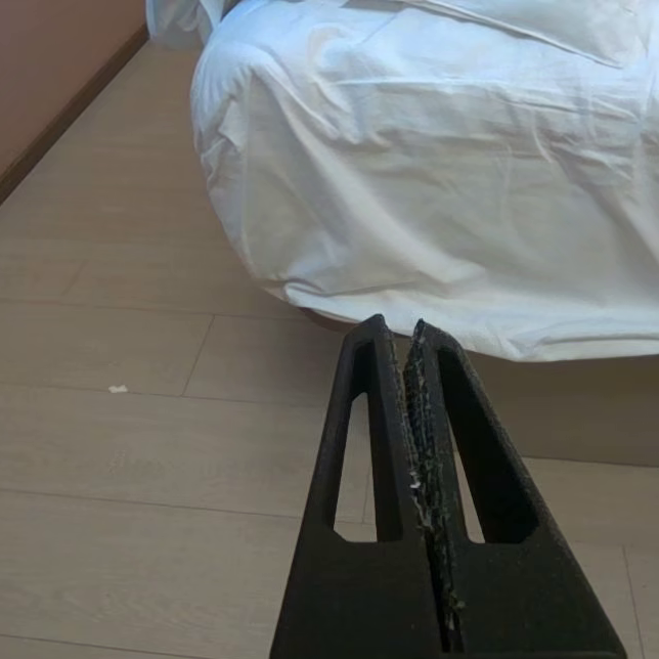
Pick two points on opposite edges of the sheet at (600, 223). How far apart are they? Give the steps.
Real size ≈ 26.5 cm
Edge pixels: (600, 64), (600, 356)
Apparent size = 356 − 64 = 292 px
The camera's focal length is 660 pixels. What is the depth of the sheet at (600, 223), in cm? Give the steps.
Depth = focal length × real size / apparent size = 660 × 26.5 / 292 = 59.9 cm
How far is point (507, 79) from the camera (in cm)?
55.1
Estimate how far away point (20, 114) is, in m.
1.45
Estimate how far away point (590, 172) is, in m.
0.57
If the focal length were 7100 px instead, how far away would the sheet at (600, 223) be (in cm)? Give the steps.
Depth = focal length × real size / apparent size = 7100 × 26.5 / 292 = 644.3 cm
